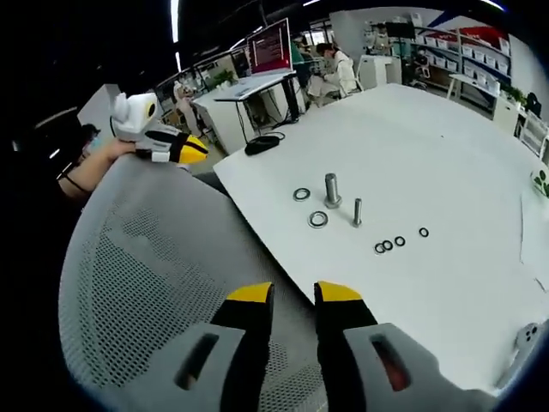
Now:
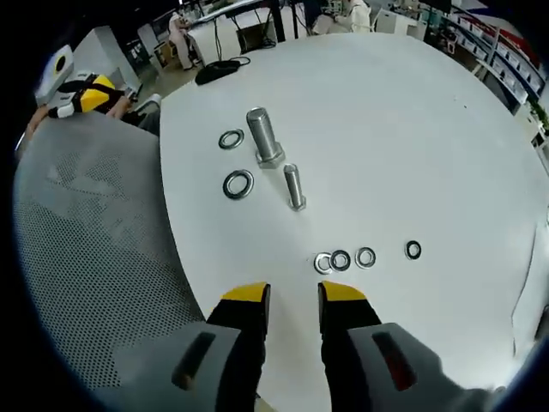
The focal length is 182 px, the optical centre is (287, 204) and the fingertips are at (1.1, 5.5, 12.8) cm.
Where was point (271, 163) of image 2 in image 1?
[336, 204]
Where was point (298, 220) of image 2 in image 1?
[359, 231]
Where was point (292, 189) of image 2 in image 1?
[356, 213]
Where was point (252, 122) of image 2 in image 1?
[327, 181]
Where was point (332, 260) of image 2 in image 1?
[383, 246]
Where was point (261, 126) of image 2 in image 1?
[332, 183]
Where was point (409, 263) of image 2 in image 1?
[424, 240]
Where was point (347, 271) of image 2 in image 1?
[391, 250]
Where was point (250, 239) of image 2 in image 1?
[335, 247]
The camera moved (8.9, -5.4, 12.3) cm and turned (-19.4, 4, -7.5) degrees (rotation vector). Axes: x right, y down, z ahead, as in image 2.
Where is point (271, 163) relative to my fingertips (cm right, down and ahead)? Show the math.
Match in image 1: (336, 204)
Lens distortion: small
Without the rotation = (336, 204) rotated by (19.4, -4, 7.5) degrees = (328, 147)
Parallax in x = 328 - 271 = 57 px
Pixels from centre = 328 - 287 = 41 px
Depth = (focal length * move right - pixels from centre * move ahead) / parallax = (182 * 8.9 - 41 * 12.3) / 57 = (1619.8 - 504.3) / 57 = 1115.5 / 57 = 19.6 cm
Right of the camera = (x - centre x) * depth / focal length = (271 - 287) * 19.6 / 182 = -1.7 cm
Down from the camera = (y - centre y) * depth / focal length = (163 - 204) * 19.6 / 182 = -4.4 cm
From the fingertips = (right, down, depth) - fingertips = (-1.7, -4.4, 19.6) - (1.1, 5.5, 12.8) = (-2.8, -9.9, 6.8) cm
Between the fingers? no
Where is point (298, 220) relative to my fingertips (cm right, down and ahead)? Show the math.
Match in image 1: (359, 231)
Lens distortion: too large to triangulate
Depth: about 16.9 cm
Right of the camera = (x - centre x) * depth / focal length = (298 - 287) * 16.9 / 182 = 1.0 cm
Down from the camera = (y - centre y) * depth / focal length = (220 - 204) * 16.9 / 182 = 1.5 cm
From the fingertips = (right, down, depth) - fingertips = (1.0, 1.5, 16.9) - (1.1, 5.5, 12.8) = (-0.1, -4.0, 4.1) cm
Between the fingers? no
